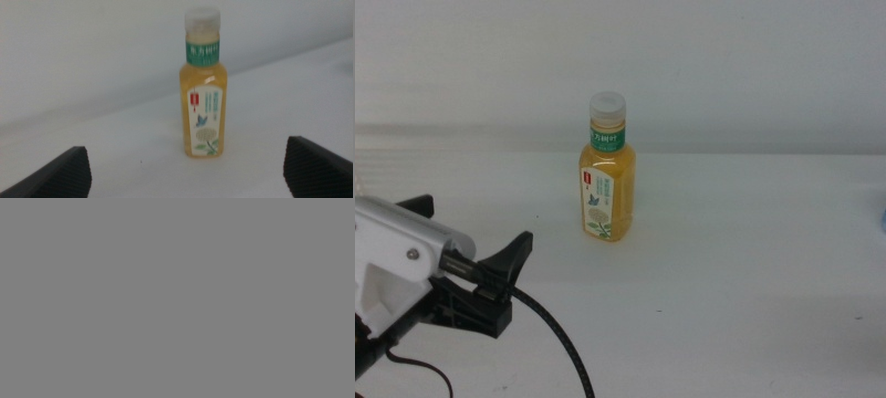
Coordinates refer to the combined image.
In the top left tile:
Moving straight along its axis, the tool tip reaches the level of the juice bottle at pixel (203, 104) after 7.6 in.
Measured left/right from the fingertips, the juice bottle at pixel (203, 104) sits 1.2 in to the right.
